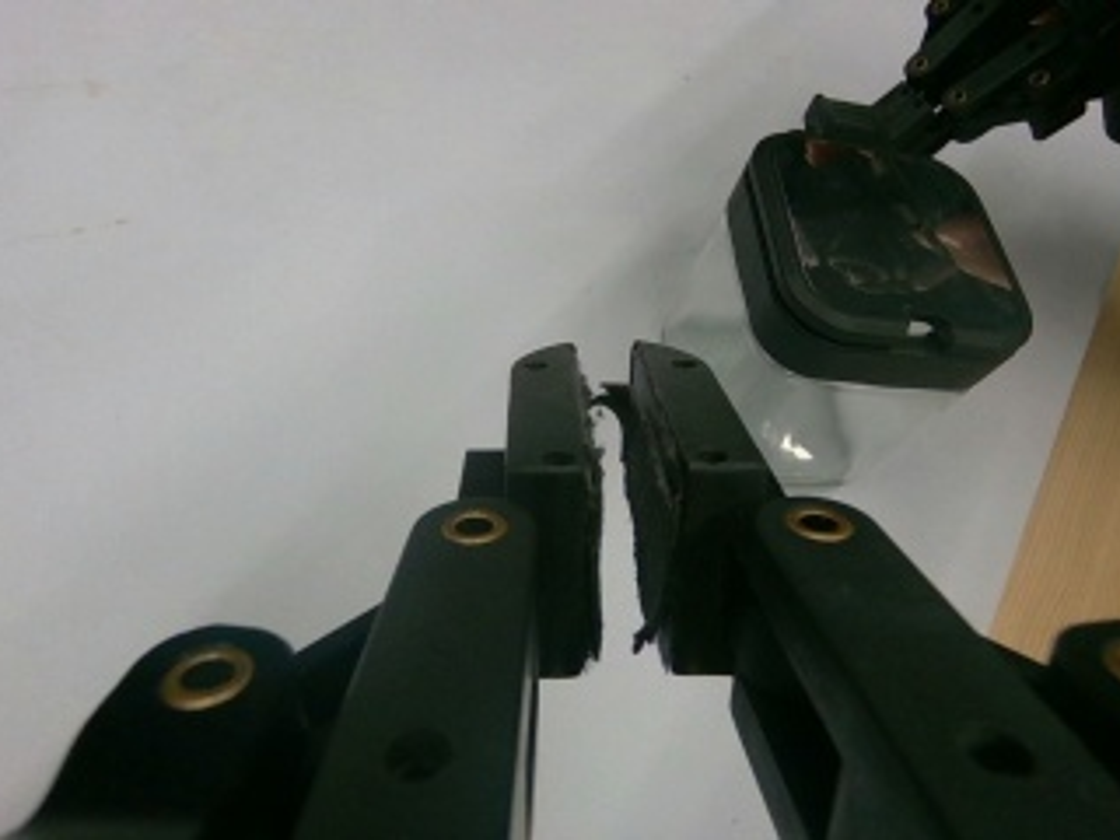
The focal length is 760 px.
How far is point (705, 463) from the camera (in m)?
0.079
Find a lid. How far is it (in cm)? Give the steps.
Location: (887, 306)
Endpoints: (735, 246), (1013, 281)
Apparent size = sqrt((1013 - 735)^2 + (281 - 246)^2) = 280 px
Actual size: about 7.7 cm
Depth = focal length * actual size / apparent size = 760 * 7.7 / 280 = 20.9 cm
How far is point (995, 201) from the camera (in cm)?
38.5
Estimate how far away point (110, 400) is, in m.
0.229
